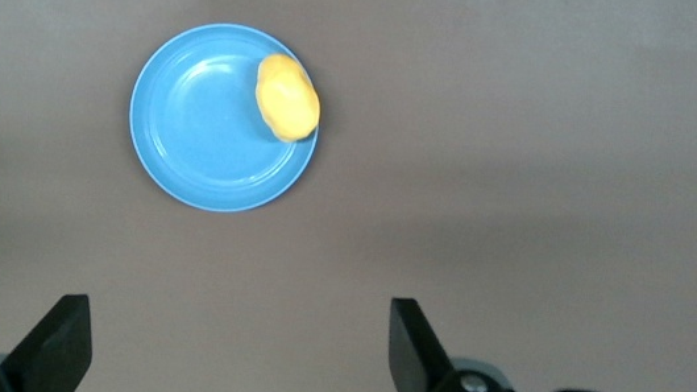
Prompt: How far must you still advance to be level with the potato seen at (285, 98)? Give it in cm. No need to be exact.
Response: 34 centimeters

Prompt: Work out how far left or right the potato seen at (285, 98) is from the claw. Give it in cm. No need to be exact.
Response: 2 centimeters right

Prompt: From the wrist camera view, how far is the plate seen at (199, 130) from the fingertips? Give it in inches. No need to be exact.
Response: 16 inches

